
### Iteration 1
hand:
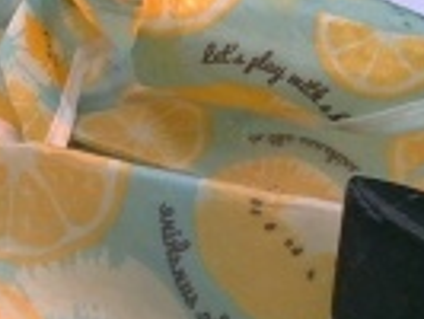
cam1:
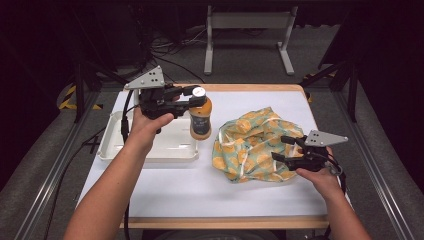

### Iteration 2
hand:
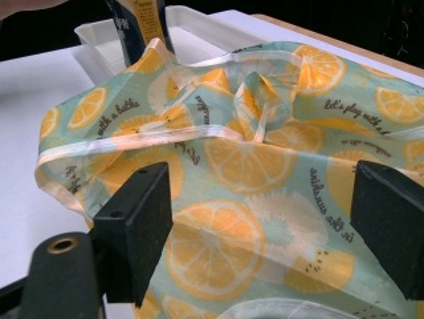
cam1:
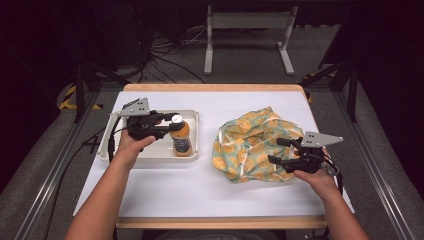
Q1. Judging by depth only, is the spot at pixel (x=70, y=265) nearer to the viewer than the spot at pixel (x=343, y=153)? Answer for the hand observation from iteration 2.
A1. Yes.

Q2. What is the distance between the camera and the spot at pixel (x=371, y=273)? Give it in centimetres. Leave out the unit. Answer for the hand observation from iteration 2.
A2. 9.2

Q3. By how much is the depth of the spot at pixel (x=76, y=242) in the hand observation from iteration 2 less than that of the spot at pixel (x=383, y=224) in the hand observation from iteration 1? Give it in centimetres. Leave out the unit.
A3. 2.8

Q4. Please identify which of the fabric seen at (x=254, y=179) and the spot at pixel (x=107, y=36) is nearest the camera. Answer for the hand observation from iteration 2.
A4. fabric seen at (x=254, y=179)

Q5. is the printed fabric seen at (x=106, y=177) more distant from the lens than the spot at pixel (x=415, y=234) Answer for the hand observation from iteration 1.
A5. Yes.

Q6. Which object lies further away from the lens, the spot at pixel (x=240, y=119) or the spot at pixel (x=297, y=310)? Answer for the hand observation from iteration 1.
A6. spot at pixel (x=240, y=119)

